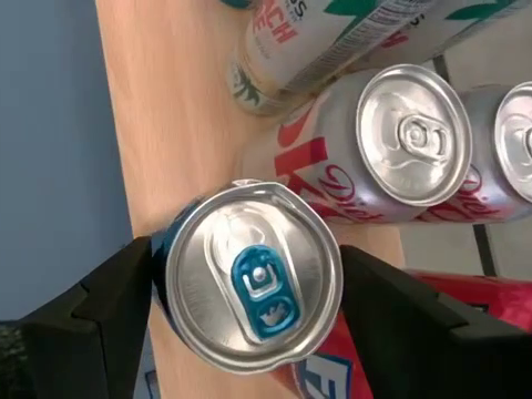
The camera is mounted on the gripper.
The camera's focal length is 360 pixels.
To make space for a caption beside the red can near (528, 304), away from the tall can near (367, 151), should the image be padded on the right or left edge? Right.
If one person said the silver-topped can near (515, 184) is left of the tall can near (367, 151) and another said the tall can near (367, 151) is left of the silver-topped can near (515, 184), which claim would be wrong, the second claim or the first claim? The first claim.
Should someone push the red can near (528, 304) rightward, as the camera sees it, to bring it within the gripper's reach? No.
